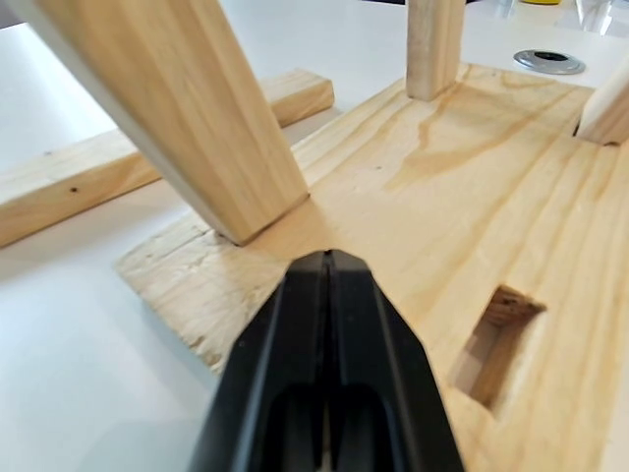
the pale grainy seat board at (462, 188) z-depth	0.126 m
excess range of the spot at (421, 77) relative to the spot at (396, 193)	0.048 m
the spot at (602, 180) camera depth	0.125 m
depth to the spot at (603, 145)	0.140 m
